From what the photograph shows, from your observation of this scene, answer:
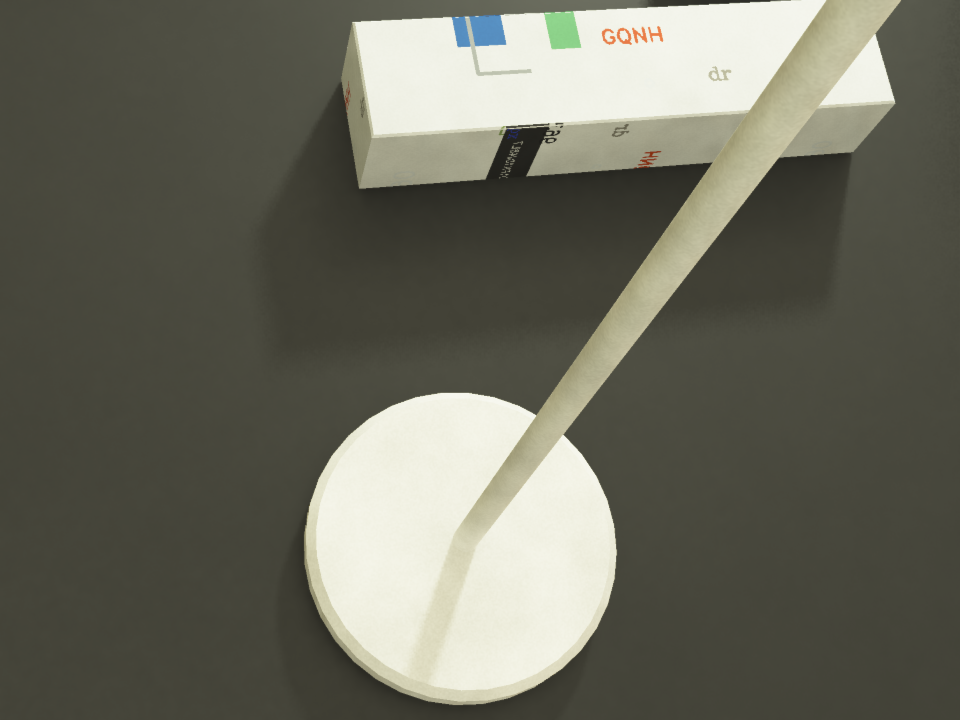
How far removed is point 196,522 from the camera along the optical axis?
1.618ft

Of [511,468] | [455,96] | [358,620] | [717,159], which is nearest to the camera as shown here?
[717,159]

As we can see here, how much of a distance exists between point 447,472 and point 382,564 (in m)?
0.037

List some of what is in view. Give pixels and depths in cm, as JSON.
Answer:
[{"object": "box", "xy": [582, 90], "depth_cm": 53.0}]

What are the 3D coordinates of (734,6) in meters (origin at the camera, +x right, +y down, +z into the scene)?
(0.092, -0.128, 0.555)

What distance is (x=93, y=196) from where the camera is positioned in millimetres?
525

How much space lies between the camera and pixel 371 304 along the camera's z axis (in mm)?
530

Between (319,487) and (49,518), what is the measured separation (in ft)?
0.280

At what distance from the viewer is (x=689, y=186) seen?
57.1 cm

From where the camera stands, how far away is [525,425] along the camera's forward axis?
510mm

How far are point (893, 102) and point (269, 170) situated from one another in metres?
0.225

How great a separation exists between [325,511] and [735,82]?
20.9 centimetres

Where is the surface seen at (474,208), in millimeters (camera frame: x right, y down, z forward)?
(-2, -54, 551)

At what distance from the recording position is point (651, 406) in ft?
1.761

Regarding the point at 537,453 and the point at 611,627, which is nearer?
the point at 537,453

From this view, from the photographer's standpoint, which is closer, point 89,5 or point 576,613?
point 576,613

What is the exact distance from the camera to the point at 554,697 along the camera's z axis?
0.495 m

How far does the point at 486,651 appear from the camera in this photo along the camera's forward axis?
482 mm
